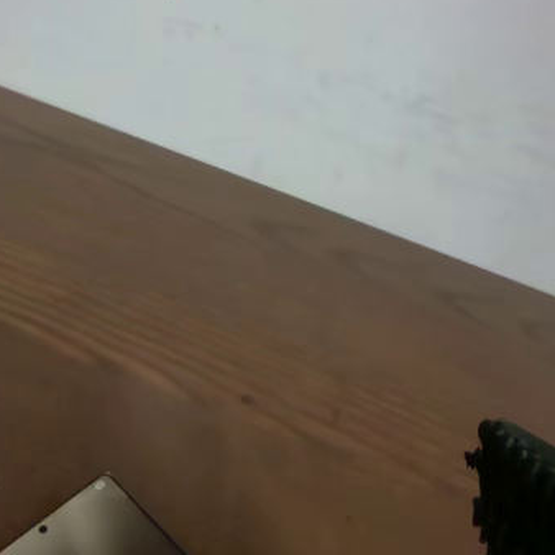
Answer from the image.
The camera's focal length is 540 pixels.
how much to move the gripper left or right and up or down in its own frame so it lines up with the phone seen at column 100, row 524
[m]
Left by 0.066 meters, down by 0.143 meters.
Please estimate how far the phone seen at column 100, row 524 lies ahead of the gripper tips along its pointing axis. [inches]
3.7 inches.
